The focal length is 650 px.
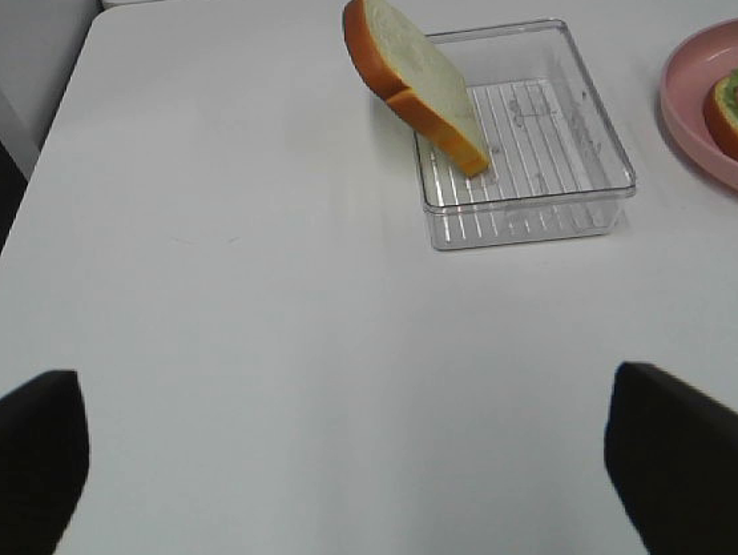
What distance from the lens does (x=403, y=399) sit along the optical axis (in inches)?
15.21

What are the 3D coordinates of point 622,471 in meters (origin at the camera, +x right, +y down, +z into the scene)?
(0.044, 0.034, 0.120)

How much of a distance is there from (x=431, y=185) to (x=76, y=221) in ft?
0.881

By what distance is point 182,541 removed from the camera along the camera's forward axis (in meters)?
0.348

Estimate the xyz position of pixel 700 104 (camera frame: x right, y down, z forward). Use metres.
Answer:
(0.254, -0.133, 0.510)

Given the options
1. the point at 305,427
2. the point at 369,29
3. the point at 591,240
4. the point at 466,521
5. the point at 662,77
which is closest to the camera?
the point at 466,521

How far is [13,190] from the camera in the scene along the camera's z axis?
0.659 m

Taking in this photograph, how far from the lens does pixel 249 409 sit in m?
0.390

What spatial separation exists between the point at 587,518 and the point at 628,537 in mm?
20

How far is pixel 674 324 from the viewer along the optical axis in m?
0.405

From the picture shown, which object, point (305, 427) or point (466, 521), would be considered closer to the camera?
point (466, 521)

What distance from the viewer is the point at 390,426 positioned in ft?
1.236

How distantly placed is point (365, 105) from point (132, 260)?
0.747ft

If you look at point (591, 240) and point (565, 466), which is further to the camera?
point (591, 240)

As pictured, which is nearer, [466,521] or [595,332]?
[466,521]

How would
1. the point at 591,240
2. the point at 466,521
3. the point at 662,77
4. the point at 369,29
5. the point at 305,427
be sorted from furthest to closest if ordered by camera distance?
1. the point at 662,77
2. the point at 591,240
3. the point at 369,29
4. the point at 305,427
5. the point at 466,521

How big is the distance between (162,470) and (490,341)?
0.203 meters

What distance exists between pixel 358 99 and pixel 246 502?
1.112ft

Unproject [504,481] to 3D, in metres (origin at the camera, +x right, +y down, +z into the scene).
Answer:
(0.071, 0.106, 0.355)

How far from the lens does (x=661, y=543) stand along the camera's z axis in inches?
4.30

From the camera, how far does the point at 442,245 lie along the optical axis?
450mm

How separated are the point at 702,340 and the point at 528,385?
10.7 centimetres

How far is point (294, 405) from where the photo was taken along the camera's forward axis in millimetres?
389
